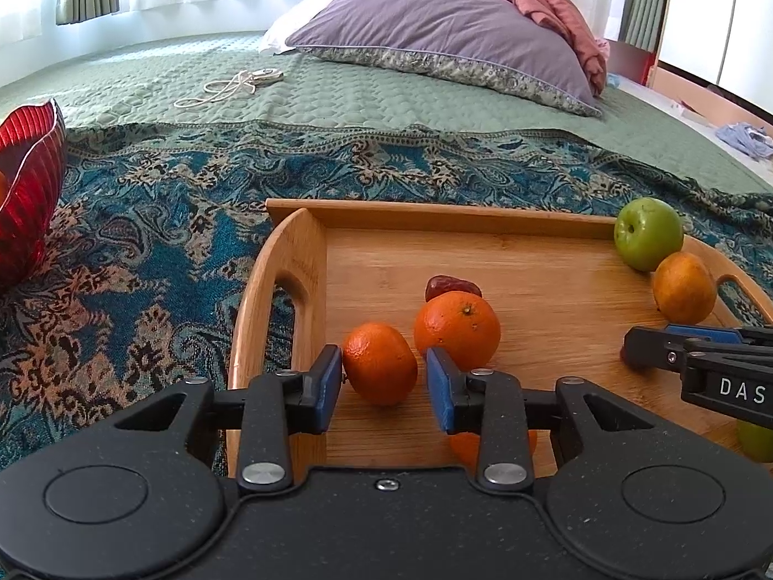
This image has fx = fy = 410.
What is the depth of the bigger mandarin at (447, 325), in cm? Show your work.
Physical span ≈ 4.0 cm
Endpoints: (418, 314), (499, 344)
Apparent span = √((499 - 418)² + (344 - 314)²) = 86 px
Distance from the camera = focal length · physical span / apparent span = 410 · 4.0 / 86 = 19.1 cm
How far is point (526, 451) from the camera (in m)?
0.066
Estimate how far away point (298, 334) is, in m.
0.193
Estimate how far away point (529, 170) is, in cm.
43.0
